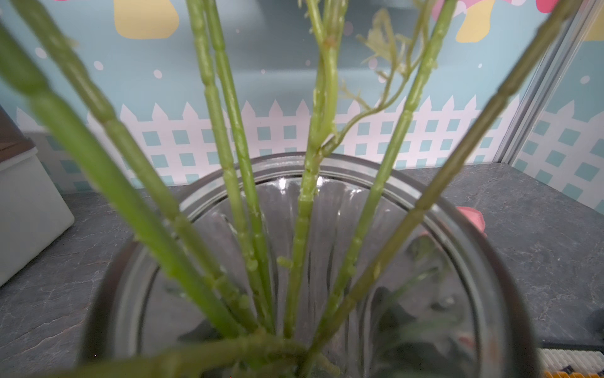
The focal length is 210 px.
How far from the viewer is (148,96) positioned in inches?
16.57

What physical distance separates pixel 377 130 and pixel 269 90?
27.3 cm

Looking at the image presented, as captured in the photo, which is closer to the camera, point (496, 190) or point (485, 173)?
point (496, 190)

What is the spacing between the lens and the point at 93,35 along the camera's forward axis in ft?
1.199

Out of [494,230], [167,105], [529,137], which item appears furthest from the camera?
[529,137]

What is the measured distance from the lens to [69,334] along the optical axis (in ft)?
0.766

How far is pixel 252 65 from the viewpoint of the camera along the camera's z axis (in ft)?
1.376

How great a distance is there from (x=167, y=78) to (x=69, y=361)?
41.2 cm

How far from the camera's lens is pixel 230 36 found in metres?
0.392

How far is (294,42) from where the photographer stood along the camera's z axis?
1.348 feet

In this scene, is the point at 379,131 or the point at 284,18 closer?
the point at 284,18

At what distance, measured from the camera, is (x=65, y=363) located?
0.211m

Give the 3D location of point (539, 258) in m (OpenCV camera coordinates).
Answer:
(0.359, 0.106, 0.320)

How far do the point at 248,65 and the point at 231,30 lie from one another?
0.192 ft

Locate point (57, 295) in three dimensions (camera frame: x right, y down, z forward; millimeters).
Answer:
(-314, 132, 269)

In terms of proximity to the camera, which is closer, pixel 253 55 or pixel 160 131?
pixel 253 55

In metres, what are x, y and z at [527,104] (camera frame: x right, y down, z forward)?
(0.567, -0.190, 0.532)

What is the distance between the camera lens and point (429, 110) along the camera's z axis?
1.700 feet

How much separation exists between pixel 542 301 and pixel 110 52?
0.753 metres

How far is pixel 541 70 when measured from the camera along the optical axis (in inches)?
19.63

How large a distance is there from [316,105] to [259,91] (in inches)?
16.70

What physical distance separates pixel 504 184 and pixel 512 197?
0.163 ft

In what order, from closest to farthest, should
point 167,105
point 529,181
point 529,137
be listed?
point 167,105
point 529,181
point 529,137
